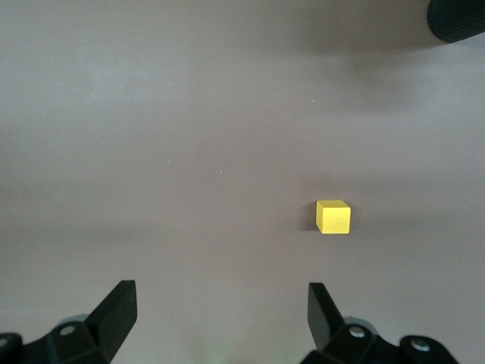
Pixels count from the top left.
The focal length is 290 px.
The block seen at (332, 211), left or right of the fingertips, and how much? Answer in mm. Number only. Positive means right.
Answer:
170
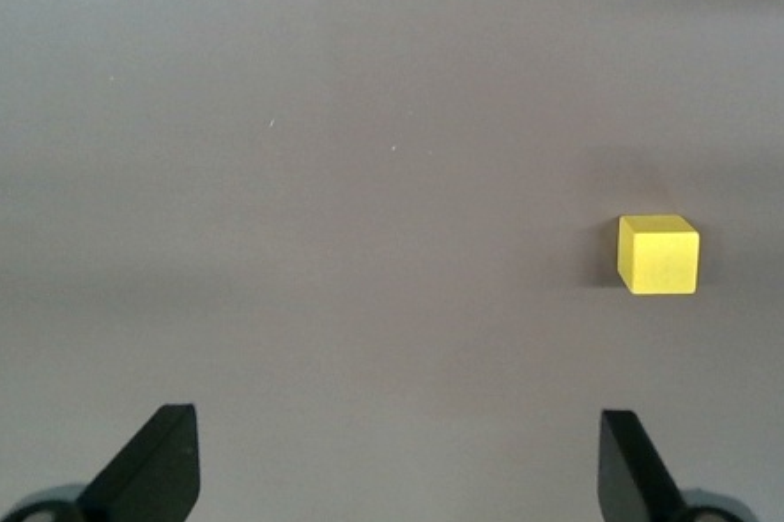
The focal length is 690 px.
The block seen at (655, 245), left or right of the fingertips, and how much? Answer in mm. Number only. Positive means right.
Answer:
169
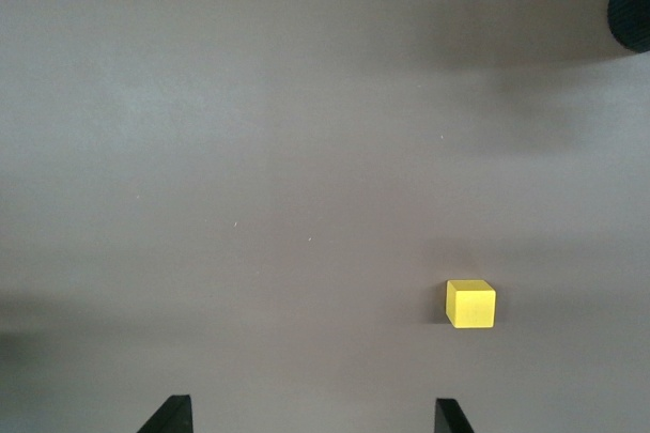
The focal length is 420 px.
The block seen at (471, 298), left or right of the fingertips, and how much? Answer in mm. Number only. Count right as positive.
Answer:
171
